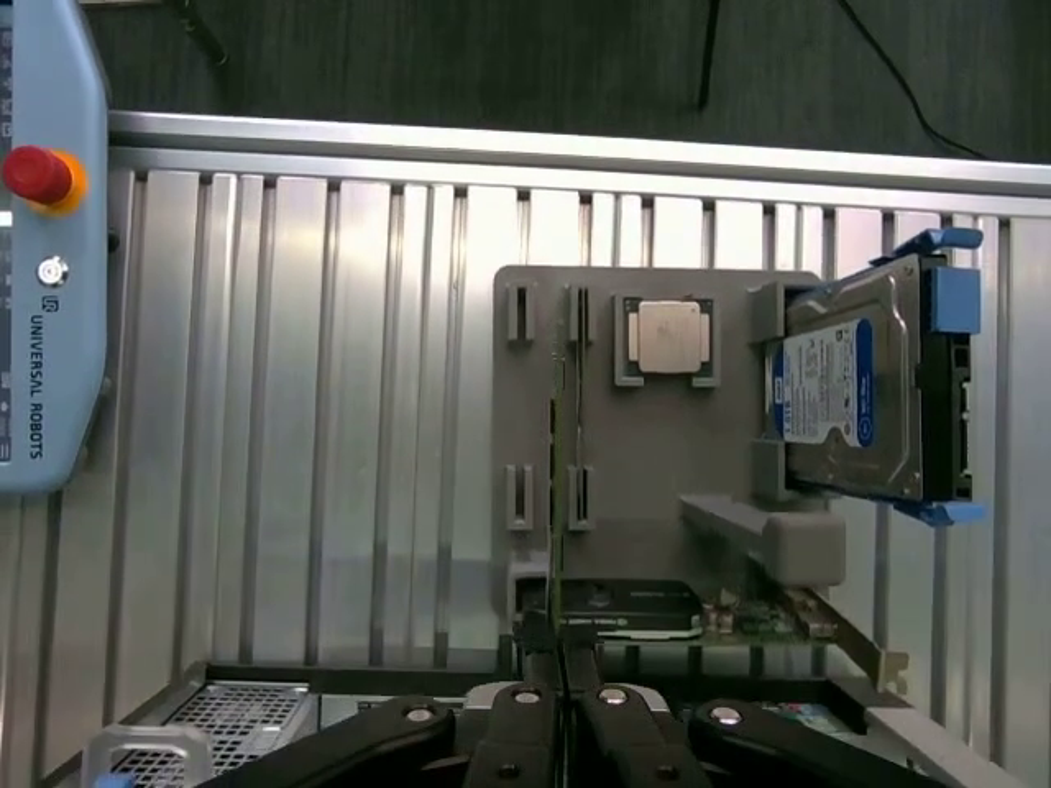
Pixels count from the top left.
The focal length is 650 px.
After turning the image 90 degrees counterclockwise, is the square silver processor at pixel [669, 332] below or above the hard drive at pixel [871, 365]? below
In a mirror-image copy of this photo, is the hard drive at pixel [871, 365] to the right or left of the square silver processor at pixel [669, 332]? left
